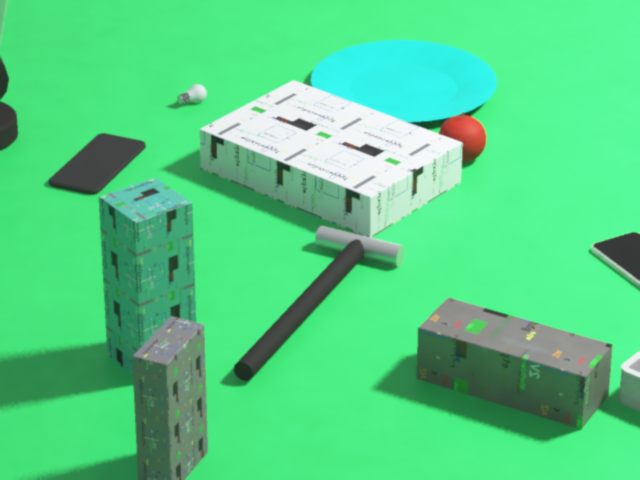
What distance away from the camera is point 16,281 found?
2.710 metres

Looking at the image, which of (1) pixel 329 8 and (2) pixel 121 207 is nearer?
(2) pixel 121 207

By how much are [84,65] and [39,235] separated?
48.9 centimetres

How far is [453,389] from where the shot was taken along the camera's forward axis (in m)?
2.507

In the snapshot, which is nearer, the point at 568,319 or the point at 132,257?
the point at 132,257

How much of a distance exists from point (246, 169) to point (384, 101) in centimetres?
30.7

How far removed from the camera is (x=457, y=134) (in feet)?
9.637

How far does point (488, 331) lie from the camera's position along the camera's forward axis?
2485mm

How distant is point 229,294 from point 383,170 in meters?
0.282

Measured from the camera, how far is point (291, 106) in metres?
2.984

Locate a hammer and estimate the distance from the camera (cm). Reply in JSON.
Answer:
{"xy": [318, 291], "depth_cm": 264.7}

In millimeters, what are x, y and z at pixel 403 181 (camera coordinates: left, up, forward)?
(-105, 73, 2816)

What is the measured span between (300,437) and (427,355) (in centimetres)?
18.1

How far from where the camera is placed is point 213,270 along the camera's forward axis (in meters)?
2.733

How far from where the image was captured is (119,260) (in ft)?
8.107

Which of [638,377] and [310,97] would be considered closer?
[638,377]

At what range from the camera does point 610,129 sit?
10.030 feet

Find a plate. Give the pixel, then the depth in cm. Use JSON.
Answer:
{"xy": [407, 79], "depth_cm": 318.1}

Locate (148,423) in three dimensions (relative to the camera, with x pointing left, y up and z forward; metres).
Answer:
(0.176, -0.188, 2.302)
